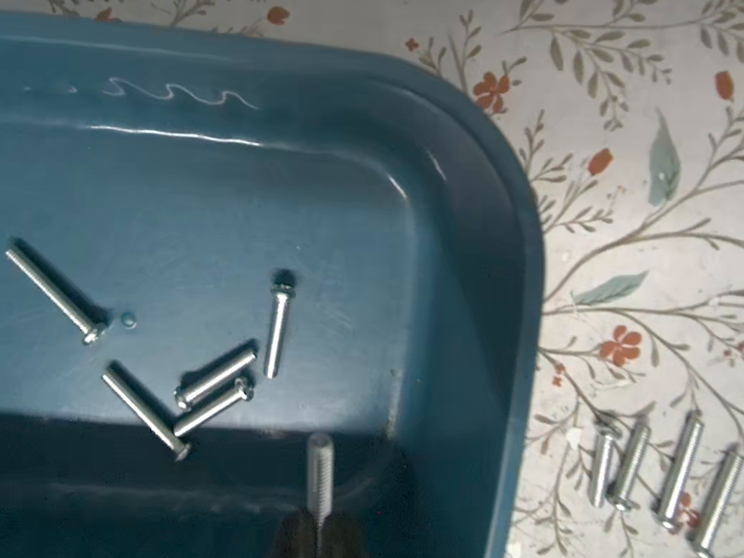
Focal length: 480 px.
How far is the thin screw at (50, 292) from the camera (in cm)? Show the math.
Physical size ≈ 4.3 cm
Edge pixels: (5, 251), (98, 336)
Apparent size = sqrt((98 - 5)^2 + (336 - 251)^2) = 126 px
Depth = focal length * physical size / apparent size = 480 * 4.3 / 126 = 16.4 cm
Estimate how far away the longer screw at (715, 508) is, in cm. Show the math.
Physical size ≈ 4.6 cm
Edge pixels: (700, 557), (735, 446)
Apparent size = sqrt((735 - 700)^2 + (557 - 446)^2) = 116 px
Depth = focal length * physical size / apparent size = 480 * 4.6 / 116 = 19.0 cm
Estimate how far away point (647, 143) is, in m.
0.180
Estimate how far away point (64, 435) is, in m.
0.189
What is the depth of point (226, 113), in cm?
16.3
